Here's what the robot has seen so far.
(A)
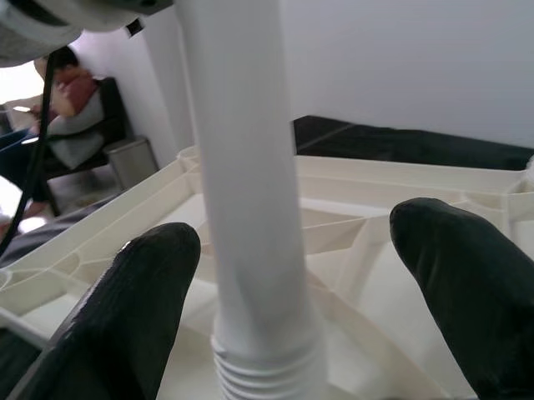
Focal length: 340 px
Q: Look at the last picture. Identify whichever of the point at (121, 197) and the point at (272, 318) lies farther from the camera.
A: The point at (121, 197)
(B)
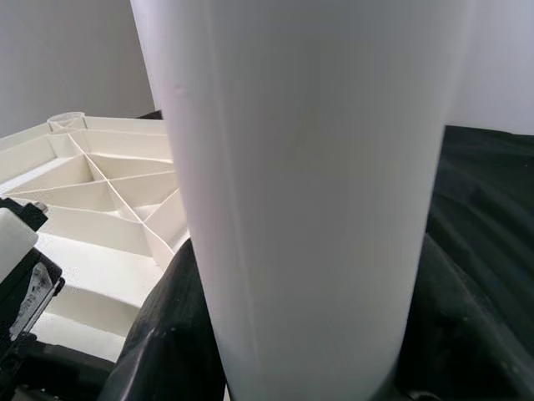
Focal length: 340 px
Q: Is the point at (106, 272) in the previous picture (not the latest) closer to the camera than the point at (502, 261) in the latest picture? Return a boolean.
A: True
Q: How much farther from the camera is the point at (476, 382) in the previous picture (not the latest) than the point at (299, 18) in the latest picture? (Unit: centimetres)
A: 2.7 centimetres
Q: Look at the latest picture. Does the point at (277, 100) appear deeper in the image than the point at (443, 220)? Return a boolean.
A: False
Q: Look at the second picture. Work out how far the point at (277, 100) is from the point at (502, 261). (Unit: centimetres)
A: Roughly 26.4 centimetres
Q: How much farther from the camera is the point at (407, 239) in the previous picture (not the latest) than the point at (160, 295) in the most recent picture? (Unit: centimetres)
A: 3.0 centimetres
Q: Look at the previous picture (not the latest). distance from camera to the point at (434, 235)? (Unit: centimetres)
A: Roughly 8.2 centimetres
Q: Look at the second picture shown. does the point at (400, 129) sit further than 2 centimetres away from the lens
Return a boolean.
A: True
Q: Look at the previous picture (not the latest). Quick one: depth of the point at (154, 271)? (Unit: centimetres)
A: Roughly 7.3 centimetres
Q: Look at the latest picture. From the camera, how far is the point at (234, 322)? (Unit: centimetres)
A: Roughly 5.6 centimetres
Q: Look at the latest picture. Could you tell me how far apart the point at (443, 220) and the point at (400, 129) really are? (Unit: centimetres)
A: Roughly 26.7 centimetres
